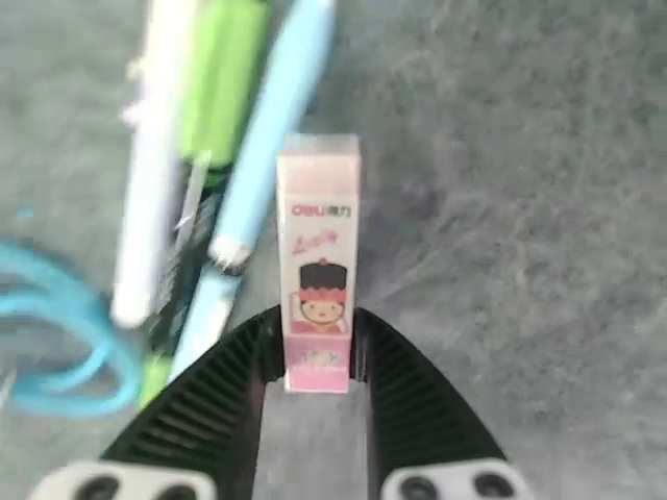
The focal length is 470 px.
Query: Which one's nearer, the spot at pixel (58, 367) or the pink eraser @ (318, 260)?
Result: pink eraser @ (318, 260)
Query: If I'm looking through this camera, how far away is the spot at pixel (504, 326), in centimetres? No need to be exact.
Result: 16
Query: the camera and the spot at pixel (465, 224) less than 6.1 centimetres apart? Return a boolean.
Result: False
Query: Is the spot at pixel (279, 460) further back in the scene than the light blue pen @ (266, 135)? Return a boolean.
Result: True
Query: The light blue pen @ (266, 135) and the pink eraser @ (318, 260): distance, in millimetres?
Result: 40
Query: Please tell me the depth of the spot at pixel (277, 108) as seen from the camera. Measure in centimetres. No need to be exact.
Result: 12
